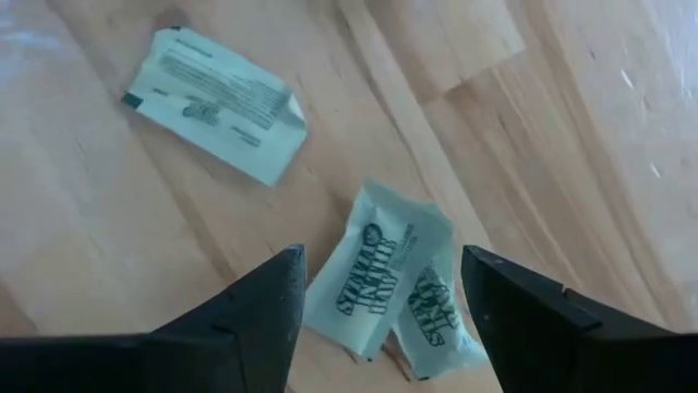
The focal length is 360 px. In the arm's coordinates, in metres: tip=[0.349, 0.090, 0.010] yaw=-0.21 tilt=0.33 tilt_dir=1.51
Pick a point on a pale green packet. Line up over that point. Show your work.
Pale green packet: pixel (396, 235)
Spot straight below the gripper: (386, 247)
Error right in the image ≈ 0.004 m
Error up in the image ≈ 0.005 m
Image right, in the arm's axes = (cos(yaw), sin(yaw)) = (cos(-0.21), sin(-0.21)) = (0.978, -0.208)
Image up, in the arm's axes = (-sin(yaw), cos(yaw)) = (0.208, 0.978)
Move = error right * image right + error up * image up = 0.004 * (0.978, -0.208) + 0.005 * (0.208, 0.978) = (0.005, 0.004) m
Target = tip + move = (0.349, 0.090) + (0.005, 0.004) = (0.354, 0.094) m
Length of the move = sqrt(0.005^2 + 0.004^2) = 0.006 m
Lined up before the move (within 0.02 m)? 0.006 < 0.02, so yes
